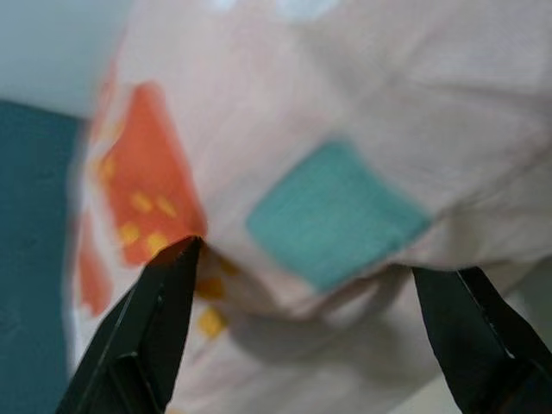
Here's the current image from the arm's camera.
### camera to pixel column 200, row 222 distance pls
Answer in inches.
4.1 in

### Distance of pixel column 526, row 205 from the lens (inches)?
2.7 in

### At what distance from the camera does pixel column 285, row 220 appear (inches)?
3.3 in

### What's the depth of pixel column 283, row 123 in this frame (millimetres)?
80 mm

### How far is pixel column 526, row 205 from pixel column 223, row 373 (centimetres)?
9.7 cm

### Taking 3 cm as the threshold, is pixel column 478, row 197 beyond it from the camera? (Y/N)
Y

